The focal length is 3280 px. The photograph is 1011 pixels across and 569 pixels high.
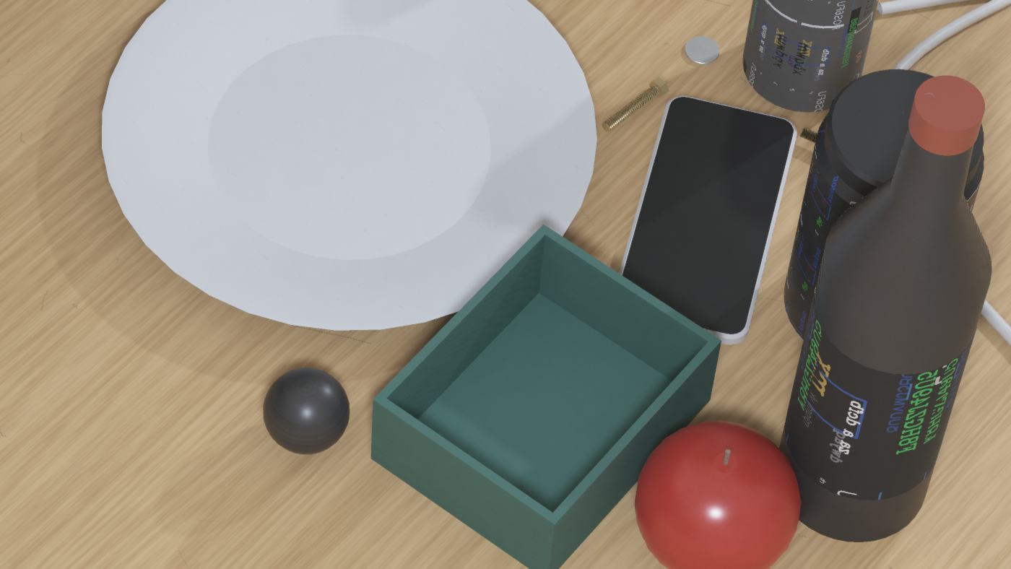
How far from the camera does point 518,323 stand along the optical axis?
167.2 cm

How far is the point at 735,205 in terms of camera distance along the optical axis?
1.72 metres

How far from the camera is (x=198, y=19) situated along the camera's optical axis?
1760 mm

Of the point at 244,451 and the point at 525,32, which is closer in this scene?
the point at 244,451

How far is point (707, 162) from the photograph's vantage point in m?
1.73

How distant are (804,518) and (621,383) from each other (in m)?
0.12

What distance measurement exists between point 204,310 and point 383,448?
5.13 inches

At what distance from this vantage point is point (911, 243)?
4.715 feet

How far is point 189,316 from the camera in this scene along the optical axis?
166.8 centimetres

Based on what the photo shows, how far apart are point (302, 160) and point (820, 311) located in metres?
0.35

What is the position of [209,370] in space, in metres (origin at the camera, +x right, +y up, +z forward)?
(-0.149, -0.043, 1.650)

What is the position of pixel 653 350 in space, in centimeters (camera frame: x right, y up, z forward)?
(7.4, -3.3, 164.9)

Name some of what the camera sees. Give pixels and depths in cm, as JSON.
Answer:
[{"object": "coin", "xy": [702, 50], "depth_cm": 178.3}, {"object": "bolt", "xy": [637, 103], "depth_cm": 175.4}]

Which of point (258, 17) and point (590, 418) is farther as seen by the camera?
point (258, 17)

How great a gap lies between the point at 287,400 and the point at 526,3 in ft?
0.97

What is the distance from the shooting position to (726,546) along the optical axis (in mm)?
1543

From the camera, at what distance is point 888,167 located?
1555 millimetres
